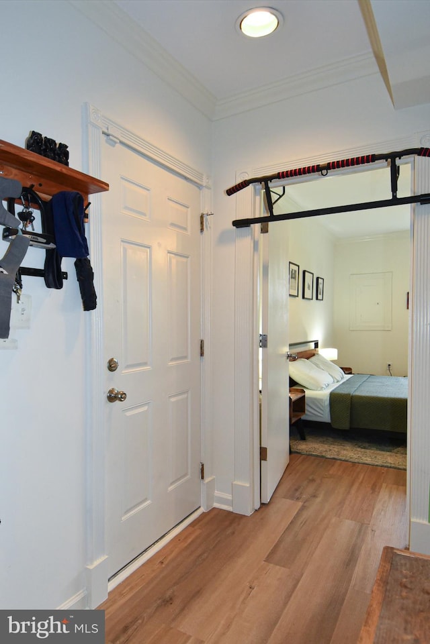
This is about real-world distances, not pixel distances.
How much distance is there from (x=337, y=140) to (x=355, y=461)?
2.62 metres

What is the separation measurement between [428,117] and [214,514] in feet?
8.50

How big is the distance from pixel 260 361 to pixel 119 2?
6.81ft

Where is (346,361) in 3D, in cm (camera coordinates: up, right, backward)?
(-70, 229, -695)

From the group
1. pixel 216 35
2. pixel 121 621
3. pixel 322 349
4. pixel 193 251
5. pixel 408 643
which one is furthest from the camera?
pixel 322 349

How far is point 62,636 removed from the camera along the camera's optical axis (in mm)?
1498

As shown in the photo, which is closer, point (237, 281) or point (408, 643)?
point (408, 643)

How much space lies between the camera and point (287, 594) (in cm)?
183

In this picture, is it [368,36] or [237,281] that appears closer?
[368,36]

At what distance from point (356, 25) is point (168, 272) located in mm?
1524

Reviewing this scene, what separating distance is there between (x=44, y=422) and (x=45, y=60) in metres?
1.40

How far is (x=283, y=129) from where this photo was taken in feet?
8.05

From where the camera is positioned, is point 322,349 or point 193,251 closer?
point 193,251

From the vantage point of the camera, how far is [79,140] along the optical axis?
5.52 ft

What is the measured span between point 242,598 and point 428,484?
3.58 feet

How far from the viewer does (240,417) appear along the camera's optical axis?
2.57 m

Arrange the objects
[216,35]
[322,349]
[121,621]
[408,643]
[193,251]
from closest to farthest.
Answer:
[408,643] < [121,621] < [216,35] < [193,251] < [322,349]

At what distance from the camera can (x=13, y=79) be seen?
1.42 metres

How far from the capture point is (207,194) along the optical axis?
2.62 meters

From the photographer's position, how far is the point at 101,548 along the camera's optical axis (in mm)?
1758

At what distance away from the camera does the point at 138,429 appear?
203 cm

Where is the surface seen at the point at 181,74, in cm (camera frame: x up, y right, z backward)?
(140, -19, -226)

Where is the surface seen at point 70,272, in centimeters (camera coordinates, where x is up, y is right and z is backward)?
(20, -59, -164)
